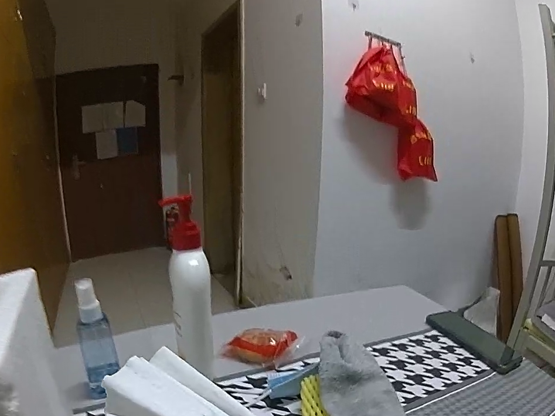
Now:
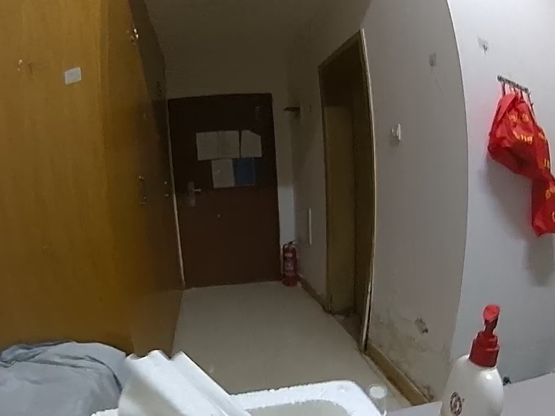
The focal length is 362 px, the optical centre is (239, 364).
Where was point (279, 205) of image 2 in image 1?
[162, 172]
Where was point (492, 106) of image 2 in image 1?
[355, 59]
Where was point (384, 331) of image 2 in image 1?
[255, 282]
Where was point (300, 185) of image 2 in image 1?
[182, 150]
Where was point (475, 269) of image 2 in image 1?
[332, 213]
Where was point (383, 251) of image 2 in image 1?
[250, 205]
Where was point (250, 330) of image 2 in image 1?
[130, 294]
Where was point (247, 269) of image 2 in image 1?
[131, 237]
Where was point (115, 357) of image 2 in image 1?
out of view
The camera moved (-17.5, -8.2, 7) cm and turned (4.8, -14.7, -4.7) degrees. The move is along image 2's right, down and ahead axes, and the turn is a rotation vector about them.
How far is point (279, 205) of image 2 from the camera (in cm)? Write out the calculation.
Same point in image 1: (162, 172)
Lens distortion: too large to triangulate
Depth ≈ 346.1 cm
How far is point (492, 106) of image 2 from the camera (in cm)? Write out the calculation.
Same point in image 1: (355, 59)
Lens distortion: too large to triangulate
Depth ≈ 84.7 cm
